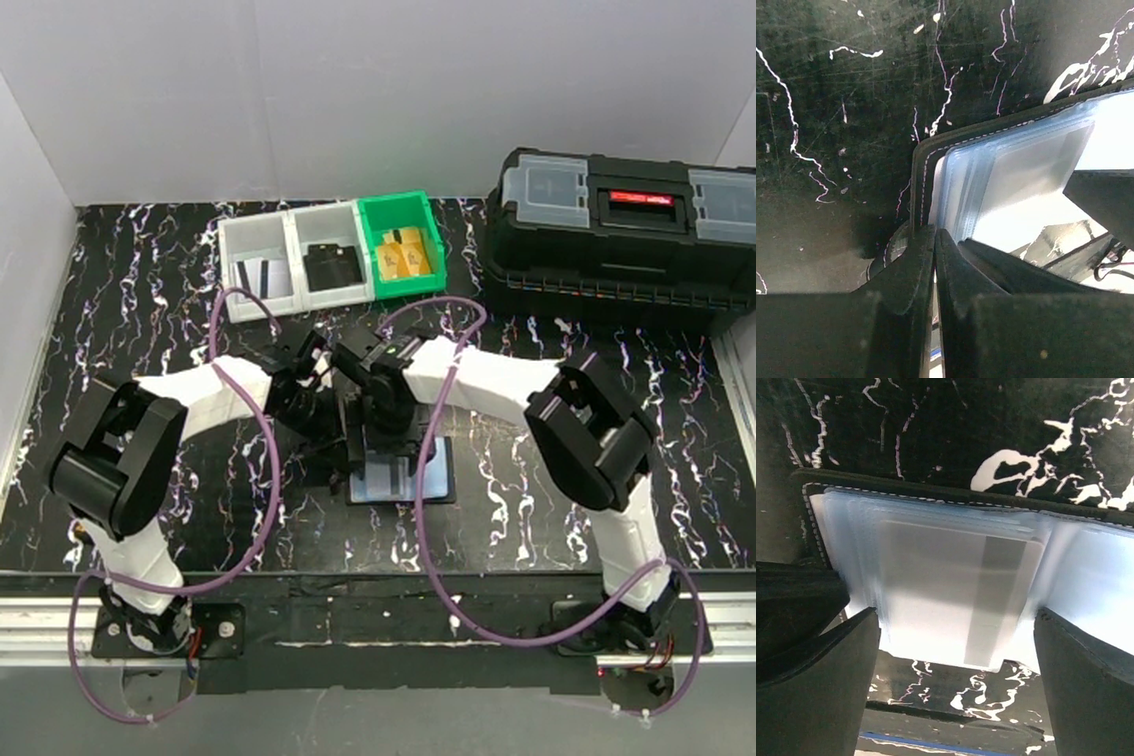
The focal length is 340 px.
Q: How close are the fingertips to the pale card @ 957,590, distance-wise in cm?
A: That's about 1.7 centimeters.
